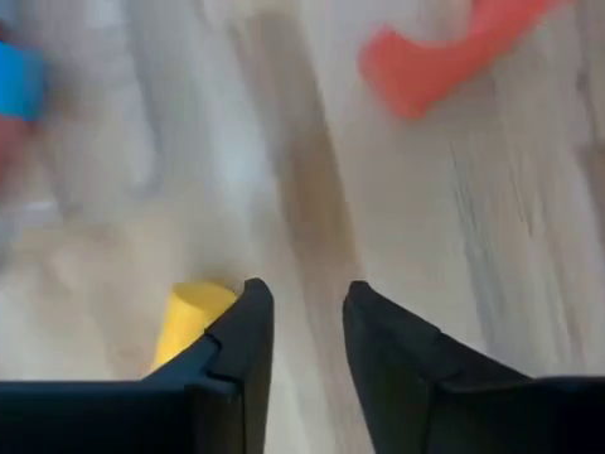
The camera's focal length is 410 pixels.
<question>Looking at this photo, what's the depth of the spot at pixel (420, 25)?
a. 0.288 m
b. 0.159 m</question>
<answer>b.</answer>
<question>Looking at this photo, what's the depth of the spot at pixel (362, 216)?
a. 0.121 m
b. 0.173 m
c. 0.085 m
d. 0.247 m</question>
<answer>b.</answer>
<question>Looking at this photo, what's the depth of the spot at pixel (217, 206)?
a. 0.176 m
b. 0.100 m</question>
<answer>a.</answer>
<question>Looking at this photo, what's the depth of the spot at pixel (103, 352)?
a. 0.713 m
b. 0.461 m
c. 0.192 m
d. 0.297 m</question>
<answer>c.</answer>
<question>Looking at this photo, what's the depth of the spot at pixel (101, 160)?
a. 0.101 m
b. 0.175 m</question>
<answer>b.</answer>
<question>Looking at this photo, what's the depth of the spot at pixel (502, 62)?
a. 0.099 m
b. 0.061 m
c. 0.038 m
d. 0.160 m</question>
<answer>d.</answer>
